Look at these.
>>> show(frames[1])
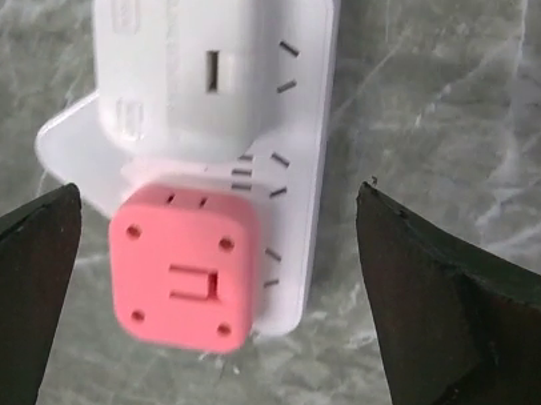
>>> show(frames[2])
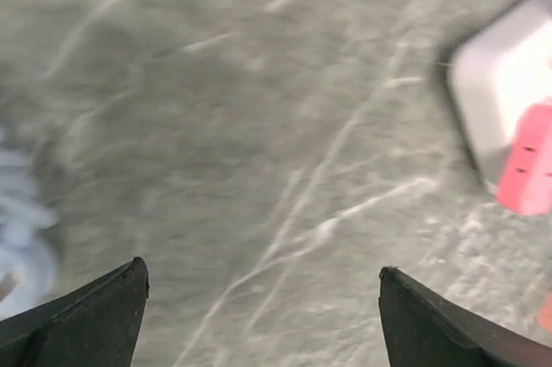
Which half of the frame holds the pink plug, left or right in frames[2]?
right

